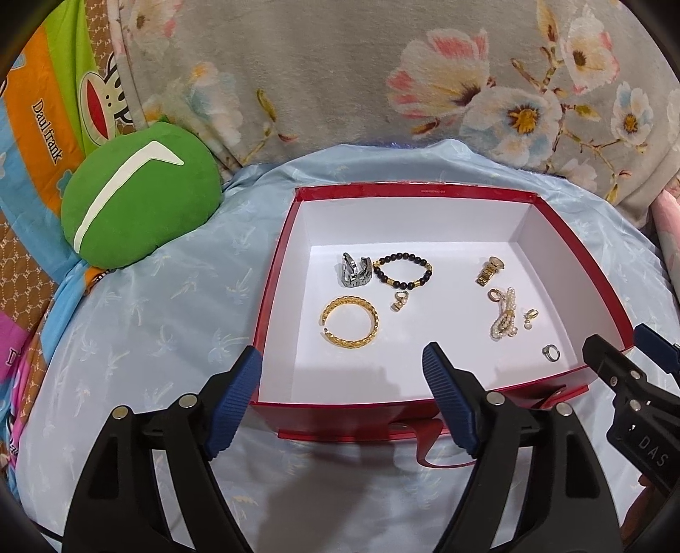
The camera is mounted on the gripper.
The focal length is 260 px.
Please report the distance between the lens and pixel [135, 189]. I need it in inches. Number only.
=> 13.3
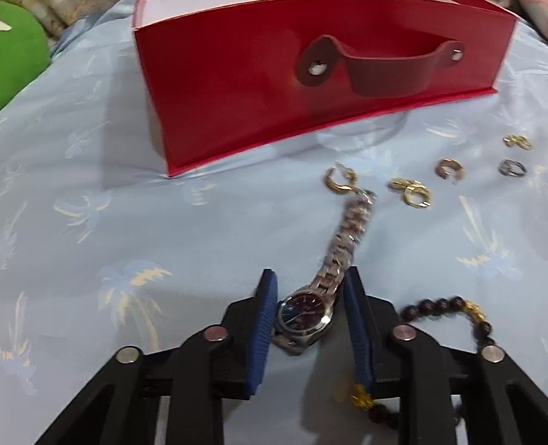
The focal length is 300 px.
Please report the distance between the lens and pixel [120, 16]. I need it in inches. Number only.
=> 14.4
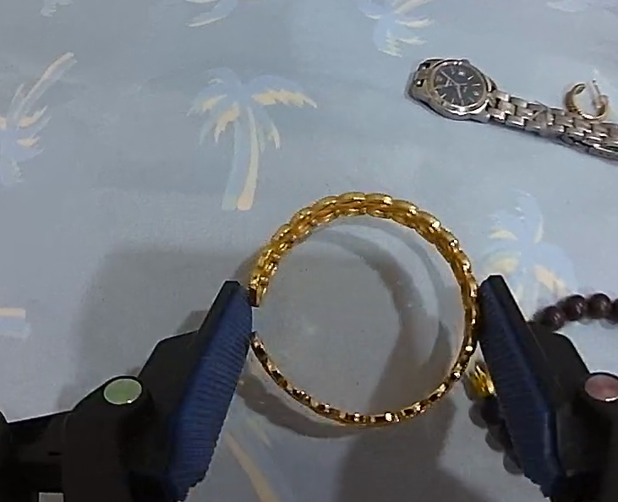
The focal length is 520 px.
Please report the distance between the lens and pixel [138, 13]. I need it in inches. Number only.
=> 7.6
